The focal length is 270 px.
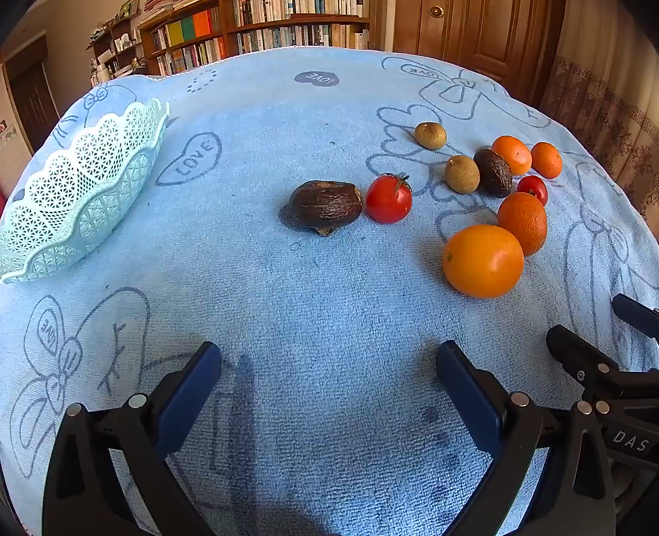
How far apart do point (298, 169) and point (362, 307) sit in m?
0.11

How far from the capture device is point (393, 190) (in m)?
0.14

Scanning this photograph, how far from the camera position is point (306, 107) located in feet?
0.80

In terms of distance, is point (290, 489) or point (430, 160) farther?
point (430, 160)

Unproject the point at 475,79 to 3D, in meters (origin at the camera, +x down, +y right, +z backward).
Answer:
(-0.355, 0.275, -0.346)

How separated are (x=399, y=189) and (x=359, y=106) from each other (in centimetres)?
17.2

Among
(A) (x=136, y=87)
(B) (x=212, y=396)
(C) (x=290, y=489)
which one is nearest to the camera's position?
(C) (x=290, y=489)

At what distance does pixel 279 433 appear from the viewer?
0.289 feet

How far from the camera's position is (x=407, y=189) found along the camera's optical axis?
13.8cm

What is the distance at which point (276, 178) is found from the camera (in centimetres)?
17.7

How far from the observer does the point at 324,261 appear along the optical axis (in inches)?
5.42

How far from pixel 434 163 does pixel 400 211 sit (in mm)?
86

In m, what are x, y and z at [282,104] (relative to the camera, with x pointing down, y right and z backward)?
(-0.180, -0.051, -0.250)

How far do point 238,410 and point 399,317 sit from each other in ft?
0.27

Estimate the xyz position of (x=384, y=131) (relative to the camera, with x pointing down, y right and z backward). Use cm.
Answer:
(-12.5, 5.1, -21.6)

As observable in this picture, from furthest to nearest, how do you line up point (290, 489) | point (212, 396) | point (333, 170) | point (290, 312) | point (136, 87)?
point (136, 87) → point (333, 170) → point (290, 312) → point (212, 396) → point (290, 489)

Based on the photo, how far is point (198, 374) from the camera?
0.272ft

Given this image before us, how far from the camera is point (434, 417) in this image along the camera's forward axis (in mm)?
91

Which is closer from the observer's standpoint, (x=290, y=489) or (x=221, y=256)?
(x=290, y=489)

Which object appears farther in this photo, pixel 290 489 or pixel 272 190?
pixel 272 190

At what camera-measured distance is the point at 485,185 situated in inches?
6.41

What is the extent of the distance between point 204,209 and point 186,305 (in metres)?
0.07

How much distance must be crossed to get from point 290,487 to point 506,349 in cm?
11.7
